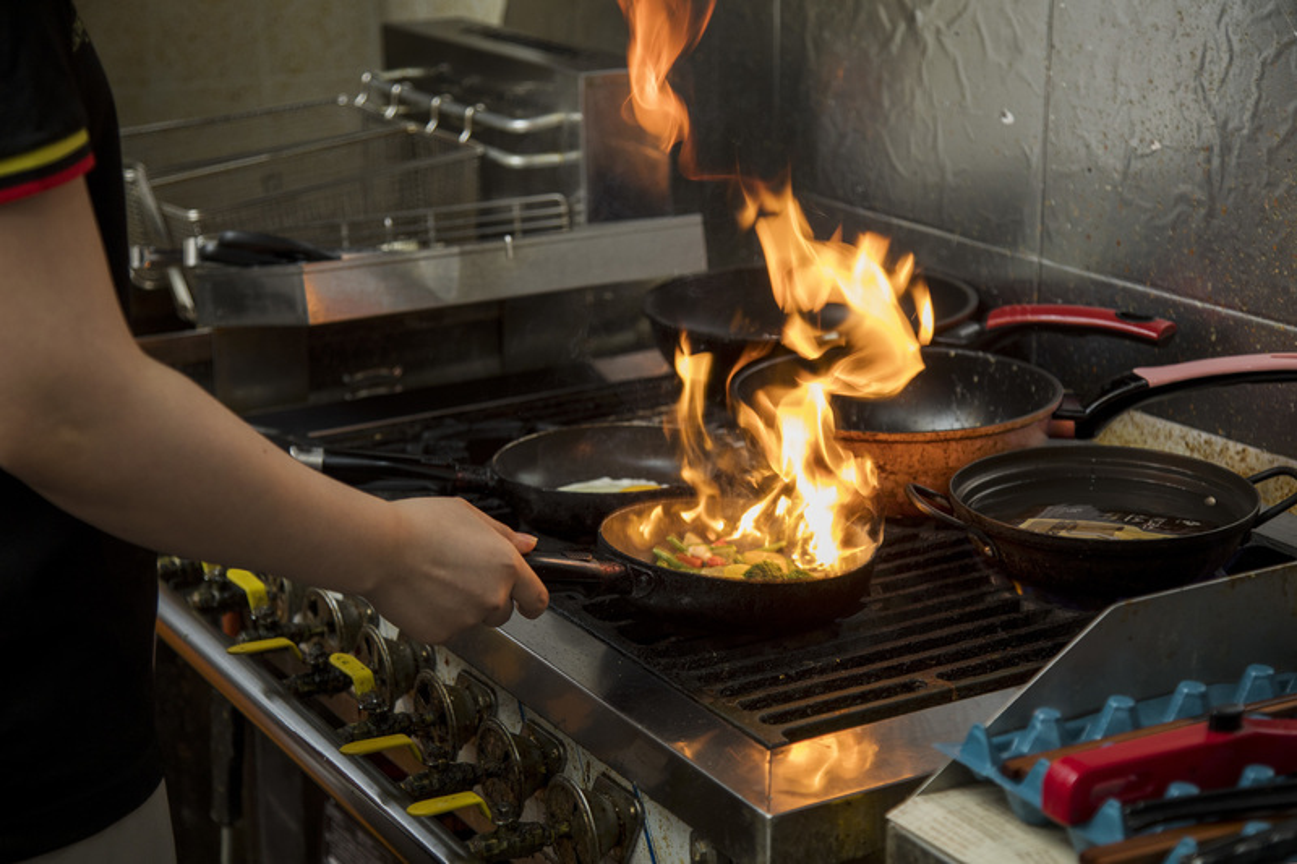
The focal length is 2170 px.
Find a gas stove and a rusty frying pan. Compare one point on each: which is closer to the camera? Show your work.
Gas stove: pixel (634, 680), depth ≈ 149.7 cm
Rusty frying pan: pixel (761, 320), depth ≈ 222.1 cm
Compare the depths: 149.7 < 222.1
Closer: gas stove
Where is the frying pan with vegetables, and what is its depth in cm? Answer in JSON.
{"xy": [701, 589], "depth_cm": 153.2}
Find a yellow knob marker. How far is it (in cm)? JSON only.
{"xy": [449, 804], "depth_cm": 158.4}
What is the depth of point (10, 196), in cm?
115.7
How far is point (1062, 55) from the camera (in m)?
1.977
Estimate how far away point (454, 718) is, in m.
1.652
